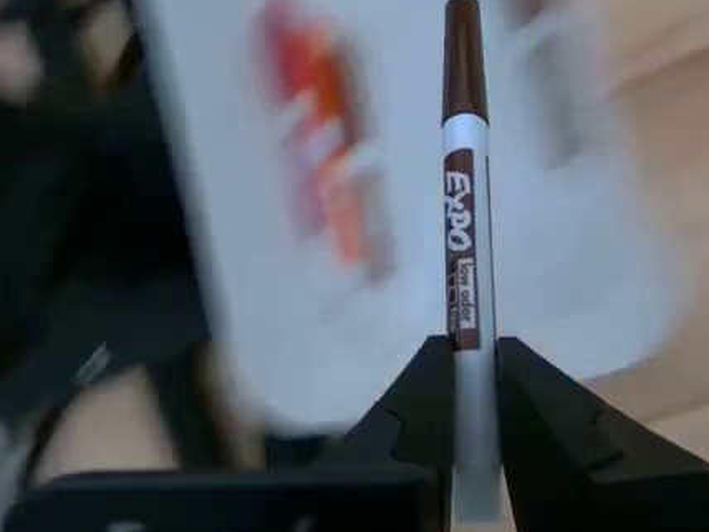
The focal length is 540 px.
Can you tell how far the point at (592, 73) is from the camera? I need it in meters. 0.220 meters
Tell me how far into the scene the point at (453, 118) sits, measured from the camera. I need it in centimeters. 13.6 centimeters
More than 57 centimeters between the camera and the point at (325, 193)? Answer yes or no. no
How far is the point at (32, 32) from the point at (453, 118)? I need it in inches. 10.8 inches
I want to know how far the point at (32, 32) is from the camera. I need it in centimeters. 31.0 centimeters
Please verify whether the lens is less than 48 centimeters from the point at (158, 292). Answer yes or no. yes
